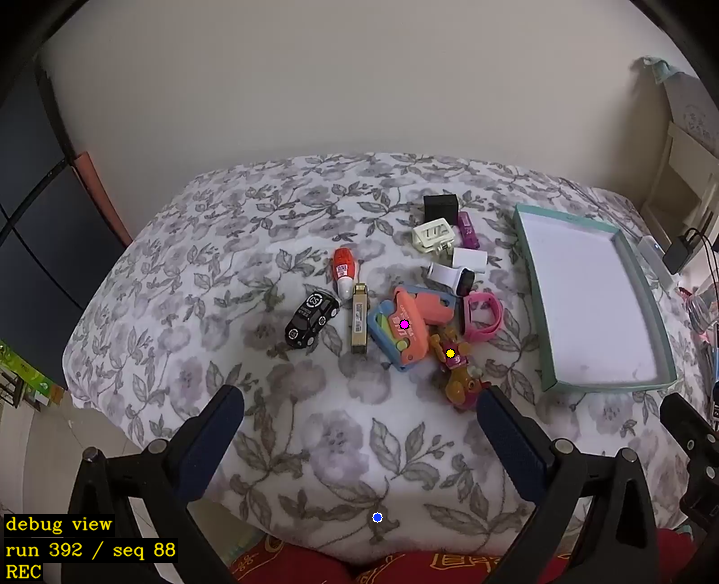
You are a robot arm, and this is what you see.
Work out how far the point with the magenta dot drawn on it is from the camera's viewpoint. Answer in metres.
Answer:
~0.266 m
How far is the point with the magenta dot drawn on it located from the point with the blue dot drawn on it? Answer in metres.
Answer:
~0.186 m
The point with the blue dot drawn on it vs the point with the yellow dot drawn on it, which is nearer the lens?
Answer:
the point with the blue dot drawn on it
